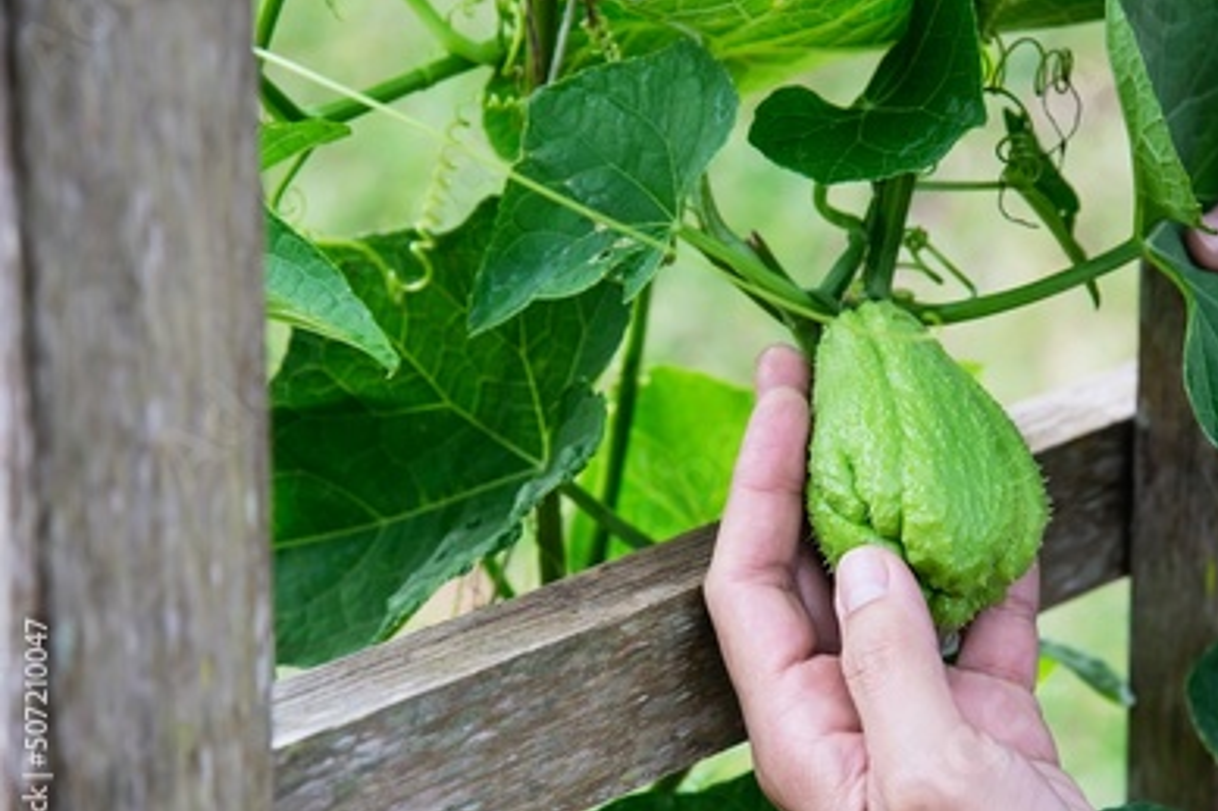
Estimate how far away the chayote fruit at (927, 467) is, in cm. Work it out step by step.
Endpoints: (940, 343), (942, 634)
Actual span: about 11.0 cm
Span in the image = sqrt((942 - 940)^2 + (634 - 343)^2) = 291 px
Focal length: about 2290 px
Depth = focal length * actual span / span in the image = 2290 * 11.0 / 291 = 86.6 cm
